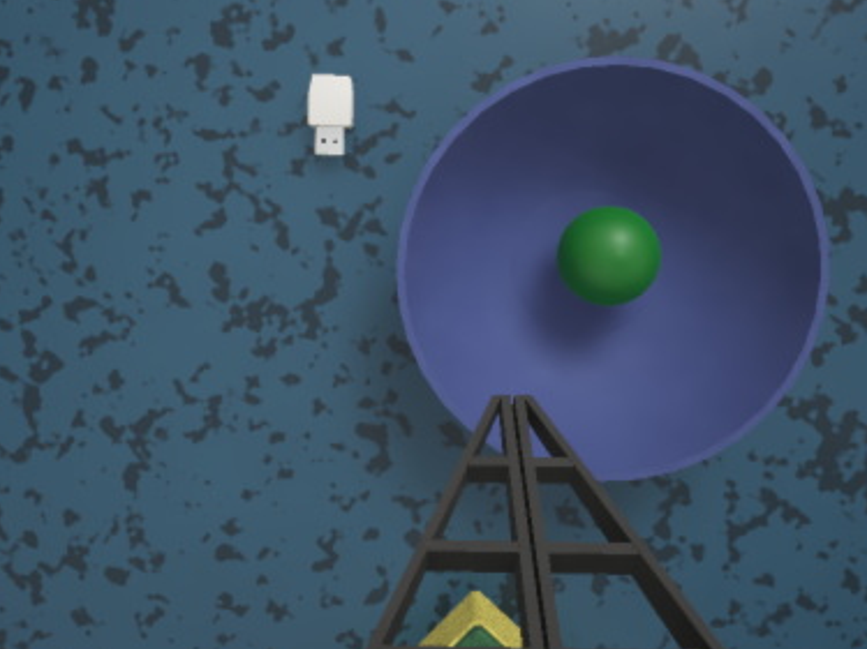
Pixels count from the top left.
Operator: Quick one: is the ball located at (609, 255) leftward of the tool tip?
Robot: Nope
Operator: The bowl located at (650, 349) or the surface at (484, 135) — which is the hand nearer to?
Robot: The surface at (484, 135)
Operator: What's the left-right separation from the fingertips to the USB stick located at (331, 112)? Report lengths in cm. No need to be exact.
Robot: Left by 5 cm
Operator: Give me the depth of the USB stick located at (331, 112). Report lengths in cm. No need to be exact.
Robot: ~30 cm
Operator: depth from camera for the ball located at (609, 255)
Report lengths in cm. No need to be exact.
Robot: ~26 cm
